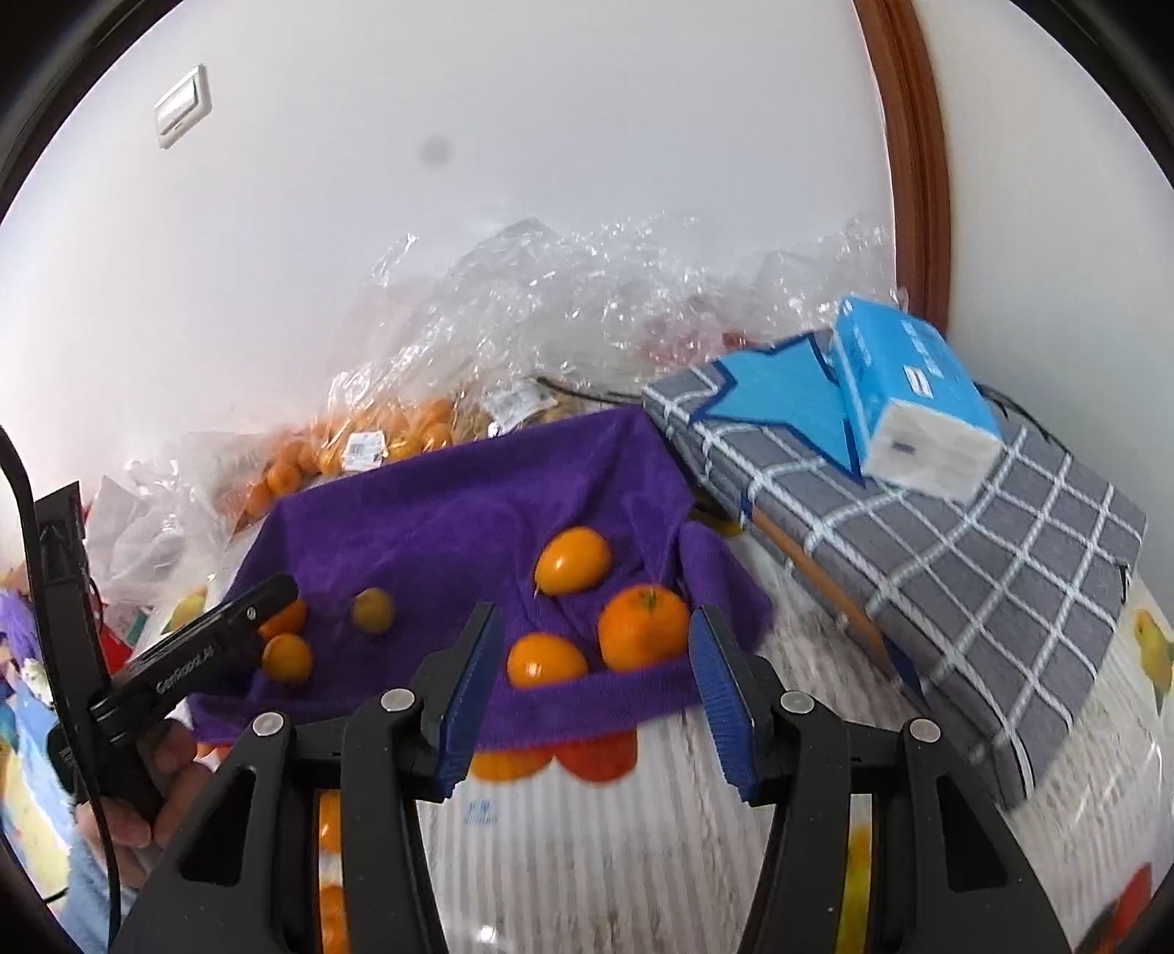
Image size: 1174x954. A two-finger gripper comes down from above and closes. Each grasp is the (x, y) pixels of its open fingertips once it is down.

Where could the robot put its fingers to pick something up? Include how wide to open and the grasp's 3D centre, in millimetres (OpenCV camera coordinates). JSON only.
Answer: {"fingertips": [[277, 699], [323, 644]], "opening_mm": 50, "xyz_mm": [-184, 107, 222]}

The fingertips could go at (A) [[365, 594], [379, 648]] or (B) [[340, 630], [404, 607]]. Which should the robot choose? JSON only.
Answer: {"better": "A", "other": "slips"}

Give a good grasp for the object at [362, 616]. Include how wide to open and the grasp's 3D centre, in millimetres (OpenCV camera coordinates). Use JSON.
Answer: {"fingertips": [[348, 641], [402, 588]], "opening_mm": 50, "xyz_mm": [-137, 72, 252]}

